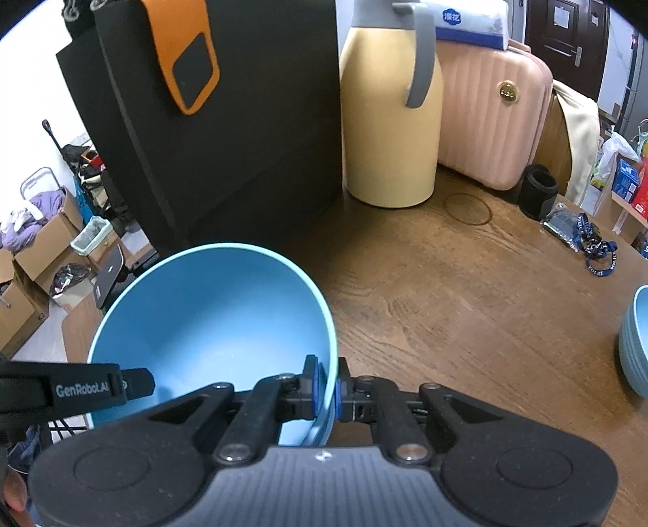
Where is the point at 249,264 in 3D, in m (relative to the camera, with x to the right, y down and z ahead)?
(-0.043, -0.015, 0.171)

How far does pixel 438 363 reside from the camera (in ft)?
0.908

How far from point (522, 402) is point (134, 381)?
32.6cm

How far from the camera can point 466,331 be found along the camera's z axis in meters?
0.292

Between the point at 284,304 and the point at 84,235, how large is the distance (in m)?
1.718

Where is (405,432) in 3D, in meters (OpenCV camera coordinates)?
(0.019, 0.033, 0.063)

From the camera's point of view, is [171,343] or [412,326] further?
[412,326]

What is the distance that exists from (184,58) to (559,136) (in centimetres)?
68.3

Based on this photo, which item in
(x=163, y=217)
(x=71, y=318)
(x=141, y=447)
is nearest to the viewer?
(x=141, y=447)

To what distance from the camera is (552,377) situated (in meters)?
0.244

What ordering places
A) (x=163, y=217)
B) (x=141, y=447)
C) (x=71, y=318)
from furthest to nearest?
1. (x=71, y=318)
2. (x=163, y=217)
3. (x=141, y=447)

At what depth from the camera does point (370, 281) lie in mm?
344

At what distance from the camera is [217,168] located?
0.759 feet

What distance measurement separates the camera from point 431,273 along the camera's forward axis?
34.1 cm

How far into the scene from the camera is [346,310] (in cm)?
32.5

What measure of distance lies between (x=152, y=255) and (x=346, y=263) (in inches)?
11.19

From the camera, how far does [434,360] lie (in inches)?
10.97

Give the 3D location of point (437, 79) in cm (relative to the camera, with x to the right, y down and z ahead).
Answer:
(13.6, -25.2, 27.6)

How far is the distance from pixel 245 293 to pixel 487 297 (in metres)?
0.272

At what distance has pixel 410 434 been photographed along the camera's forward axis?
62 mm

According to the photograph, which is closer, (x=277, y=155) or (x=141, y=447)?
(x=141, y=447)

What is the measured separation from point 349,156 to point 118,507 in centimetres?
42.7

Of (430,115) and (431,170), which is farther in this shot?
(431,170)
